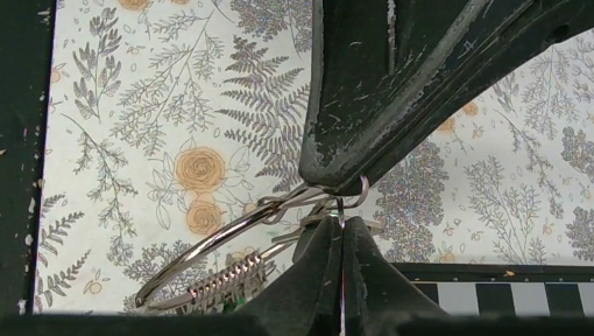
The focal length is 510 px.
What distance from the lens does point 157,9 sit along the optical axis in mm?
468

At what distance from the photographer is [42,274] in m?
0.366

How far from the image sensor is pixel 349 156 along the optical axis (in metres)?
0.130

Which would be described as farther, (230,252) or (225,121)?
(225,121)

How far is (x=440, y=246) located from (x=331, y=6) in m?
0.338

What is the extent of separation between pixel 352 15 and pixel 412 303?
9.2 centimetres

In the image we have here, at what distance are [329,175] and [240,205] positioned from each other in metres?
0.291

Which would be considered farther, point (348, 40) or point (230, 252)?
point (230, 252)

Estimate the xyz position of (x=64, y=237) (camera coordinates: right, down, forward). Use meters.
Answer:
(-0.166, 0.050, 0.379)

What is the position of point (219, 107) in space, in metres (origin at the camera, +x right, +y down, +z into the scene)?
(-0.066, -0.052, 0.445)

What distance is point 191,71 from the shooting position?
45.2 centimetres

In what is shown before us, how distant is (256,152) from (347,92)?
0.999 feet

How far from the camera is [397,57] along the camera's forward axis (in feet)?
0.435

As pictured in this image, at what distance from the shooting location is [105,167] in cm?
40.4

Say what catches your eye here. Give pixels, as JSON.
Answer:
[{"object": "keyring", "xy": [341, 221]}]

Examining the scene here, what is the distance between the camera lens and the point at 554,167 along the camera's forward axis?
1.656ft

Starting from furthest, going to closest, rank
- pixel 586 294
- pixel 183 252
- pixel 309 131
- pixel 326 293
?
pixel 586 294 > pixel 183 252 > pixel 309 131 > pixel 326 293

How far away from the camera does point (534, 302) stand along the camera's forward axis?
16.45 inches
